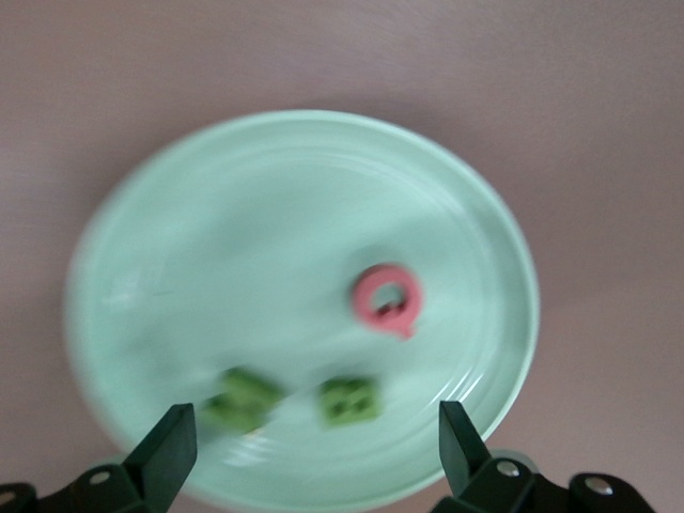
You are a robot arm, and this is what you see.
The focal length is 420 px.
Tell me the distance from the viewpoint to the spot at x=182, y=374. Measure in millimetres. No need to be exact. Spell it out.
two hundred four millimetres
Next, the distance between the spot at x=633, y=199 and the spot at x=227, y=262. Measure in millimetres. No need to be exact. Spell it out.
one hundred eighty-nine millimetres
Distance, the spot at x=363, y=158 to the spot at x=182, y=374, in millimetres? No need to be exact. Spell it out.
one hundred thirty-seven millimetres
